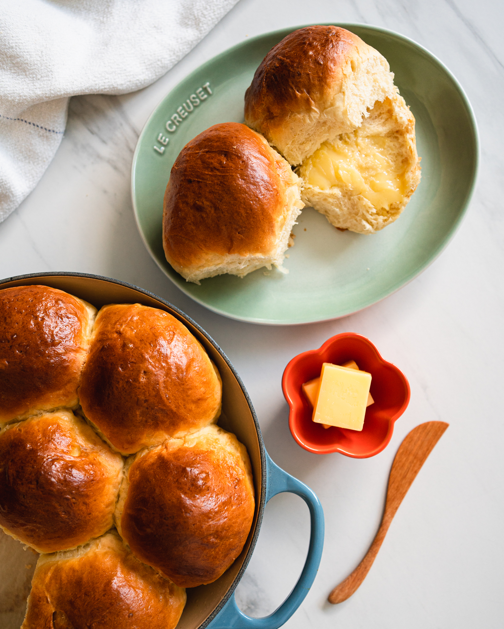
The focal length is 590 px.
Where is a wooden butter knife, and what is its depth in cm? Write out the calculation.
Location: (394, 497)
Edge pixels: (335, 603), (432, 421)
Span in pixels = sqrt((432 - 335)**2 + (603 - 421)**2) = 206 px
Actual span ~ 15.1 cm
Distance from the camera = focal length * actual span / span in pixels = 590 * 15.1 / 206 = 43.2 cm
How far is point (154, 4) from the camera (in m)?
0.43
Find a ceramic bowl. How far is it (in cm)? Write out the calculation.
Location: (376, 412)
Edge pixels: (281, 380), (402, 412)
Span in pixels = sqrt((402 - 281)**2 + (412 - 380)**2) = 125 px
Actual span ~ 8.6 cm
Distance from the camera = focal length * actual span / span in pixels = 590 * 8.6 / 125 = 40.6 cm
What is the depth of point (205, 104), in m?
0.44
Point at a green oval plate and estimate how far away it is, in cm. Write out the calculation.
Location: (318, 242)
Edge pixels: (134, 205), (474, 177)
Span in pixels = sqrt((474 - 134)**2 + (205 - 177)**2) = 341 px
Actual span ~ 25.0 cm
Distance from the camera = focal length * actual span / span in pixels = 590 * 25.0 / 341 = 43.3 cm
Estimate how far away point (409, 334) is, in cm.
43.6
